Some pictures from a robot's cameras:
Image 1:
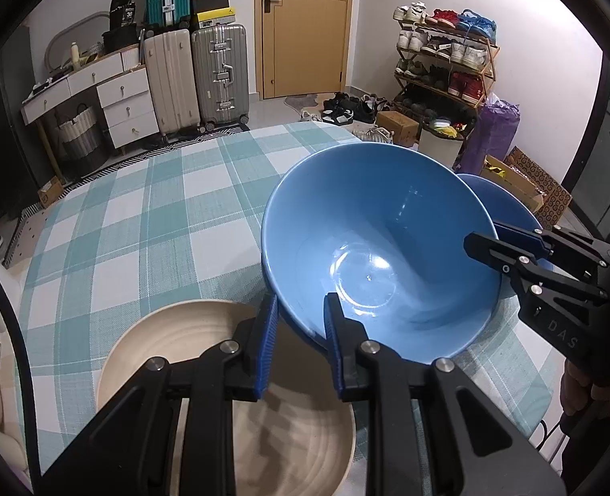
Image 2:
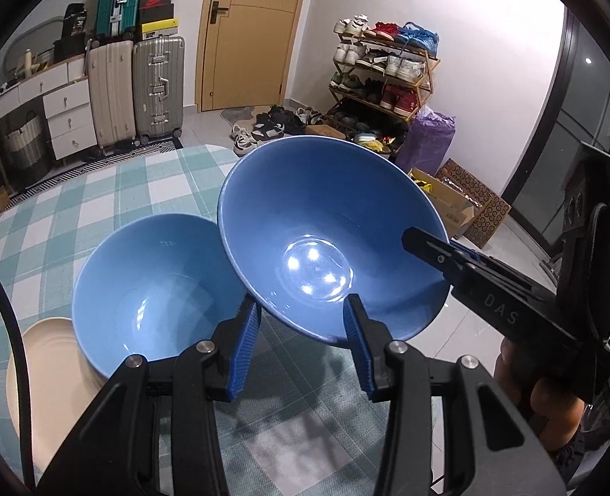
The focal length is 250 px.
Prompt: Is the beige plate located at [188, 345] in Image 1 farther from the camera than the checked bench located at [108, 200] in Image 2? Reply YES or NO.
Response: NO

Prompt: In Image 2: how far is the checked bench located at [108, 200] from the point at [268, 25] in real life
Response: 2.939m

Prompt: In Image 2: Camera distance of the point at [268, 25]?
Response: 1.973m

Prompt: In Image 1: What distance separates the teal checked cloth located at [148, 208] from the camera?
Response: 0.394m

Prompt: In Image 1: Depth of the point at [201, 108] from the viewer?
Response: 1.609m

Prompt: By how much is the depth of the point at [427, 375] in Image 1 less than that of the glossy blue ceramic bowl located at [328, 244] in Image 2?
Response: 0.151m

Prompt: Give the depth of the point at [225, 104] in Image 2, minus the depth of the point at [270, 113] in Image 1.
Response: 0.406m

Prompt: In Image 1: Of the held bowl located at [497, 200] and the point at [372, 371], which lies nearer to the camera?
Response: The point at [372, 371]

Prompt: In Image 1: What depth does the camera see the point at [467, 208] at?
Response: 0.189m

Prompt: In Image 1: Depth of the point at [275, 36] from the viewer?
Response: 1.916m

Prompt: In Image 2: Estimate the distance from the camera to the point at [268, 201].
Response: 0.190m

